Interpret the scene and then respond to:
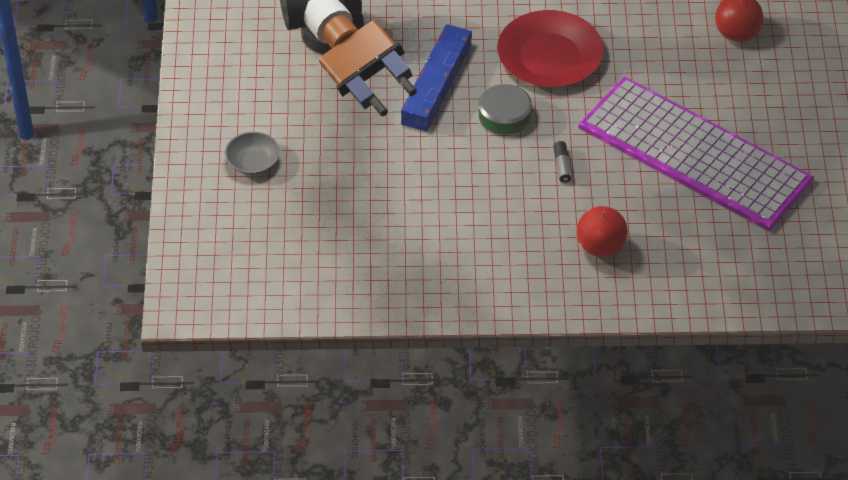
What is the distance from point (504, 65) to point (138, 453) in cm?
94.4

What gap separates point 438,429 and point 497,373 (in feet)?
0.526

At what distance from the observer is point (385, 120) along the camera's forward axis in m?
4.007

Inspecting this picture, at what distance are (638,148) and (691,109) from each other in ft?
0.445

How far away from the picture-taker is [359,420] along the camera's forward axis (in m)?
4.371

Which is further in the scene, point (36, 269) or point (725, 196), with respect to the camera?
point (36, 269)

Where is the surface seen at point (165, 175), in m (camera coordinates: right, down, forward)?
(-0.407, -0.101, 3.934)

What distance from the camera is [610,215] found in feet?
12.426

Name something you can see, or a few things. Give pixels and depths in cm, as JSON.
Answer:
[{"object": "can", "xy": [505, 109], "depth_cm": 397.4}, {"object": "bowl", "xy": [252, 152], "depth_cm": 395.9}]

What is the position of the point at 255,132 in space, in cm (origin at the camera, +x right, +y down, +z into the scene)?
(-26.7, -17.0, 396.1)

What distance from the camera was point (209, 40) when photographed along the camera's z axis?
4120 millimetres

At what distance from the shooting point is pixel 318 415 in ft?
14.364

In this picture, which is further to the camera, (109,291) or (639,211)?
(109,291)

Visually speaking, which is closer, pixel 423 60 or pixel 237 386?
pixel 423 60

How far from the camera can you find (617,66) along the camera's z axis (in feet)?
13.390

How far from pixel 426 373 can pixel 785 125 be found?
0.834 m

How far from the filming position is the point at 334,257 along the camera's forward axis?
382.8 centimetres

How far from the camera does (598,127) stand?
156.51 inches
